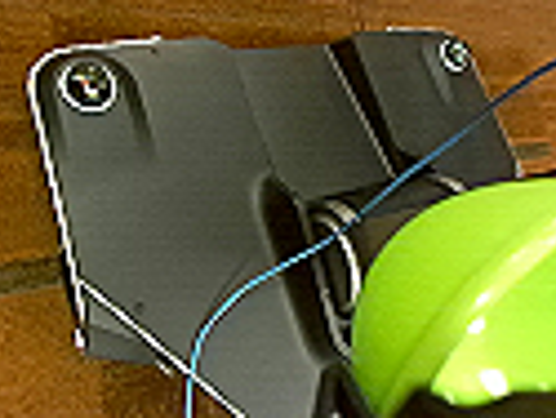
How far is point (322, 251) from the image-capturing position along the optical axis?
41.1cm

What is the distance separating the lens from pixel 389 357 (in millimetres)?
112

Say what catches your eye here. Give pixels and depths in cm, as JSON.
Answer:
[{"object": "lime-green bowl", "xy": [518, 300], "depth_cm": 14.6}]

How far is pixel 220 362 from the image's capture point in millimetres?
400

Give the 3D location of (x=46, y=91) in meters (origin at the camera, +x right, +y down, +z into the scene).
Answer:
(-0.234, -0.120, 0.416)

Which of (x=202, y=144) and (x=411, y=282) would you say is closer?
(x=411, y=282)

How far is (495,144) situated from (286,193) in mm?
408

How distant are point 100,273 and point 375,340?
337mm

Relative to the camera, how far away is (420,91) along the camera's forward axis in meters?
0.610

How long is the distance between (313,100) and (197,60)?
173mm

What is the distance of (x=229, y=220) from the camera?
44.2 cm

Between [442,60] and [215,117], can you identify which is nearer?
[215,117]

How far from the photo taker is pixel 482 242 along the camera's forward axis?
4.25 inches

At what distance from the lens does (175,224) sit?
42.5cm

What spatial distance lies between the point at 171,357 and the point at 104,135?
23.6cm

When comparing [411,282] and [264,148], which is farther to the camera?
[264,148]

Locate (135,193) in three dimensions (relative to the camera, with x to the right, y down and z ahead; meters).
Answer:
(-0.147, -0.016, 0.422)

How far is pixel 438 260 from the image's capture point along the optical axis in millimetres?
115
